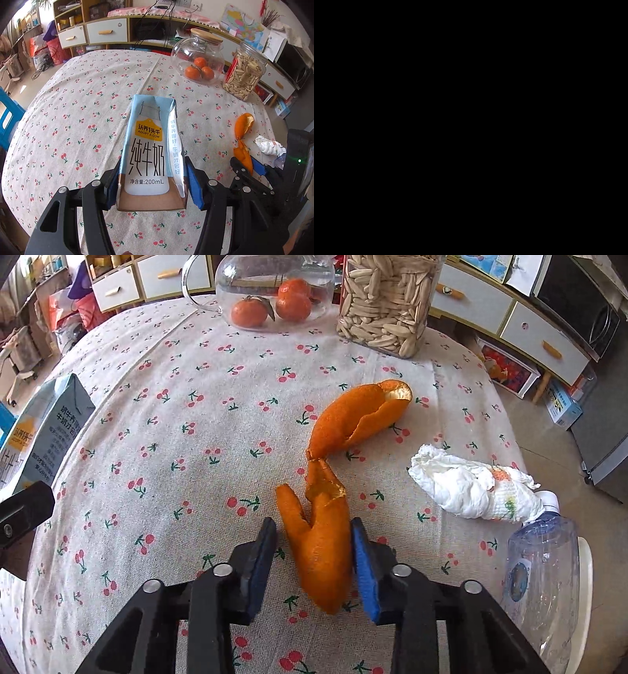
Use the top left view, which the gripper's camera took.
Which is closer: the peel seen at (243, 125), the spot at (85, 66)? The peel seen at (243, 125), I think.
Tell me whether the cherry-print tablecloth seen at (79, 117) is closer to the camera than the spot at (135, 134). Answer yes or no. no
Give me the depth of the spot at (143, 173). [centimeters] Roughly 9 cm.
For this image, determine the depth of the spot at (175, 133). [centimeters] Its depth is about 11 cm.
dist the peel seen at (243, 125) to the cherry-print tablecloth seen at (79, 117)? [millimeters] ~331 mm
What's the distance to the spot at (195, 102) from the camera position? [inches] It's roughly 10 in from the lens.
